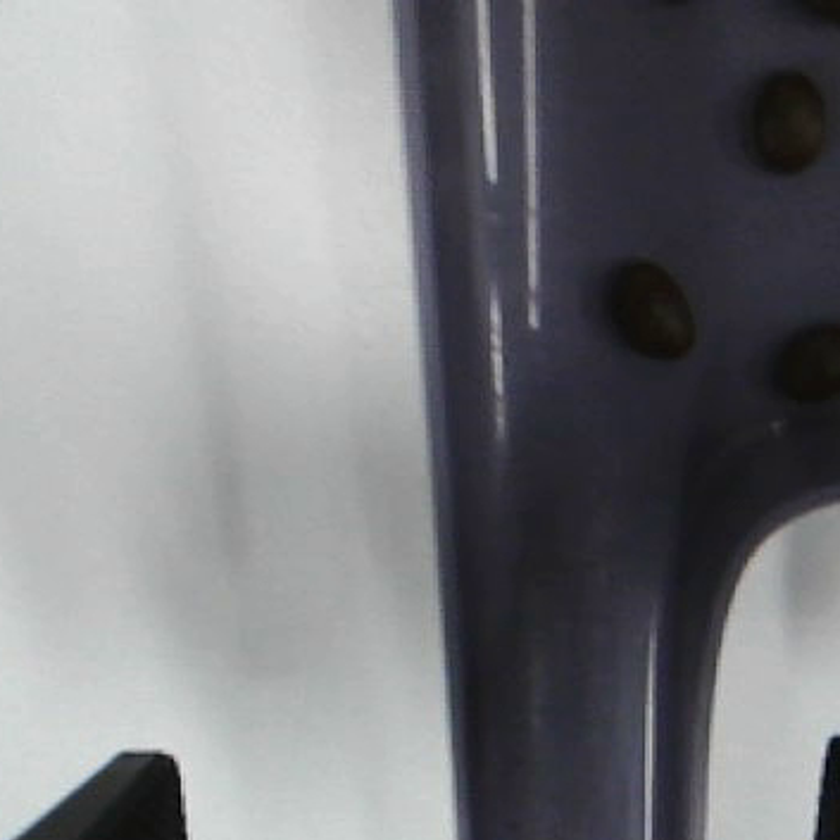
<question>What advance is still needed to bring the fingertips level with the handle seen at [558, 788]? Reply in plain English.</question>
<answer>The approach depth from the fingertips to the handle seen at [558, 788] is about 2.6cm.</answer>
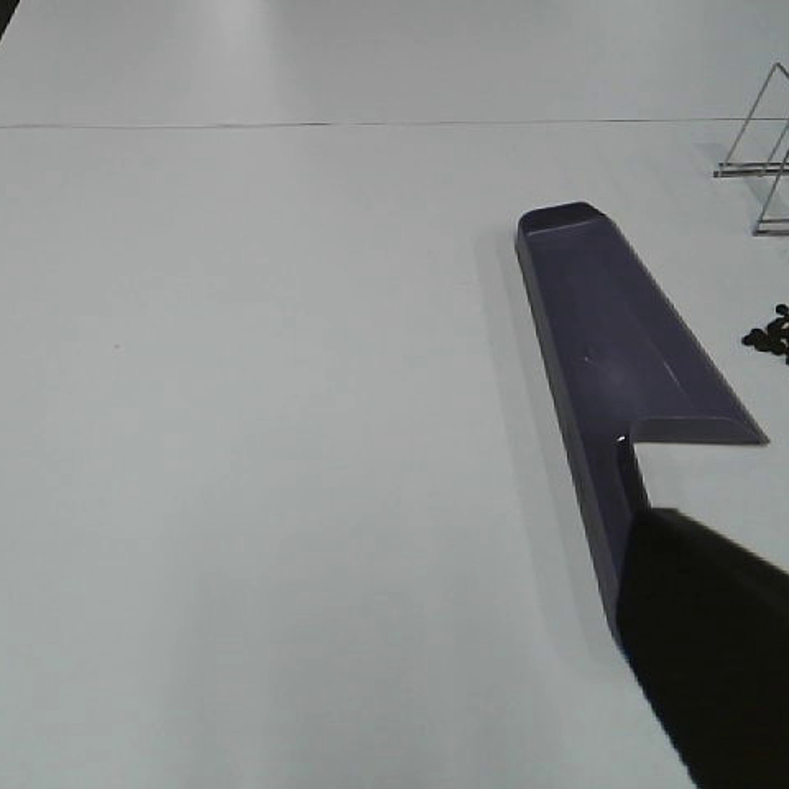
<question>What advance is still needed to bring the fingertips level with the dustpan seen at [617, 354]? Reply in plain English.</question>
<answer>The approach depth from the fingertips to the dustpan is about 35.1cm.</answer>
